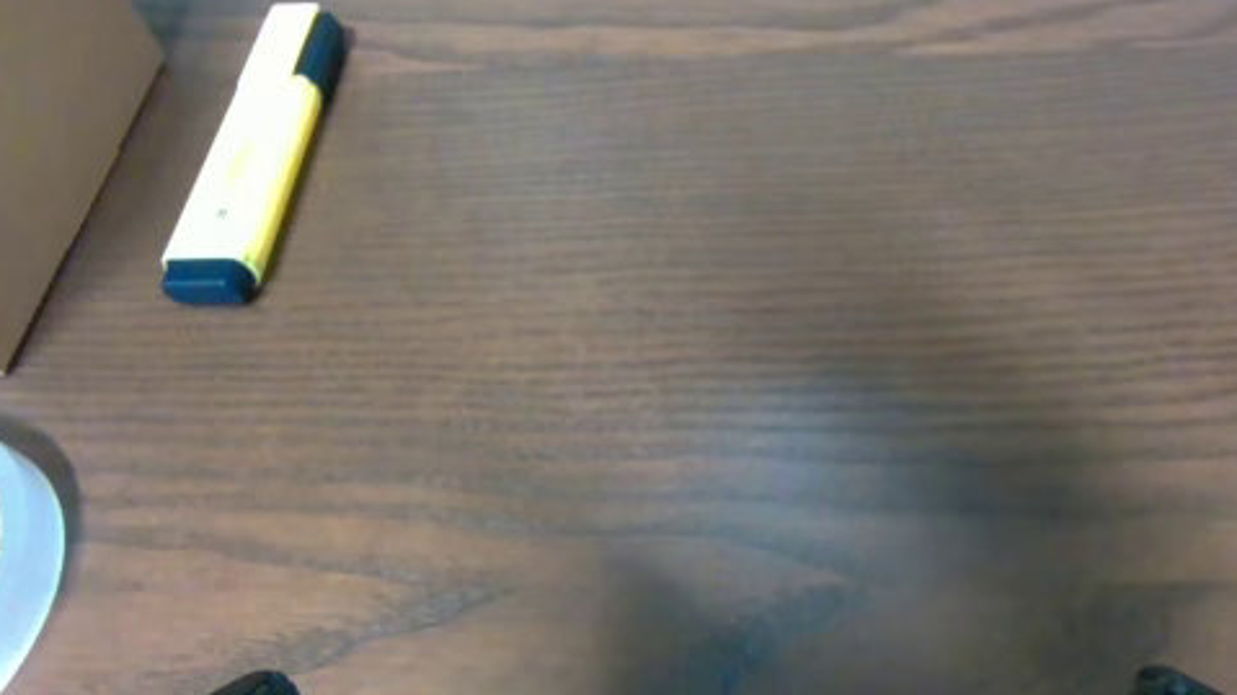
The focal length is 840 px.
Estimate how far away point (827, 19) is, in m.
0.28
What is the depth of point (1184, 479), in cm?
19.6
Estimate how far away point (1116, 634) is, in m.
0.18
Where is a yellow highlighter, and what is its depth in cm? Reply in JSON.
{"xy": [220, 246], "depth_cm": 22.8}
